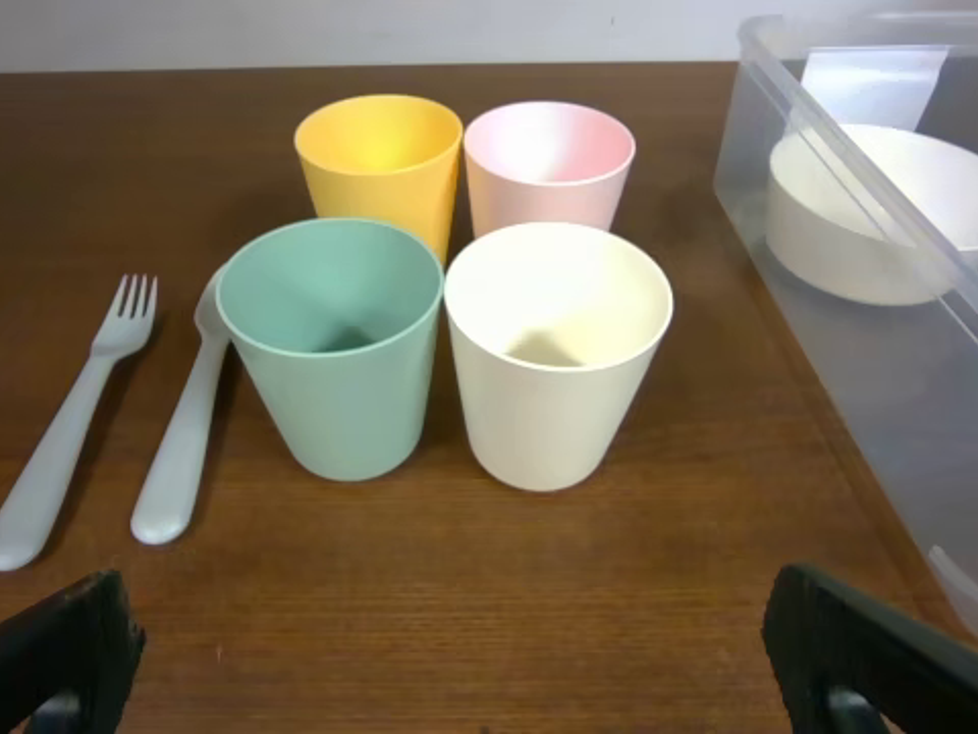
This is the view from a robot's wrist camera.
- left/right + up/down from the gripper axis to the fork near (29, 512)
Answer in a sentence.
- The sideways and vertical offset from the gripper's axis to the fork near (29, 512) is 0.165 m to the left and 0.089 m down.
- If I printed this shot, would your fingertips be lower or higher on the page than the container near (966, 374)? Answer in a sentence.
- The fingertips are lower in the shot.
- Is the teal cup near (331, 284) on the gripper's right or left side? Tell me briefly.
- Confirmed: left.
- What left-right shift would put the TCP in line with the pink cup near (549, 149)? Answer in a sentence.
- It's 0.045 m to the right.
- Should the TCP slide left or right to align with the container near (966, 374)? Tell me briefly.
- Right, that's it.
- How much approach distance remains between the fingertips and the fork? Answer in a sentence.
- That'd be 0.131 m.
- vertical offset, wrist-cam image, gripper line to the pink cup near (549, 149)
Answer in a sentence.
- I'd say 0.025 m up.
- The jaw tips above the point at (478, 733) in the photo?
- Yes.
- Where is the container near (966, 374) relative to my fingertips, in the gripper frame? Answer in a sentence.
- Move the gripper 0.161 m to the right, 0.020 m down and 0.115 m forward.
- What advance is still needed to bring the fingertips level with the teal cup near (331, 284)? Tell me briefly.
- 0.187 m.
